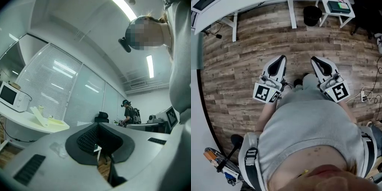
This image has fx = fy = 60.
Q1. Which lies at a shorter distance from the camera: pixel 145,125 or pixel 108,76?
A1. pixel 145,125

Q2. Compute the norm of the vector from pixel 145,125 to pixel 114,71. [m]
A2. 3.36 meters

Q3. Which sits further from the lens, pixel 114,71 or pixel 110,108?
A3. pixel 114,71

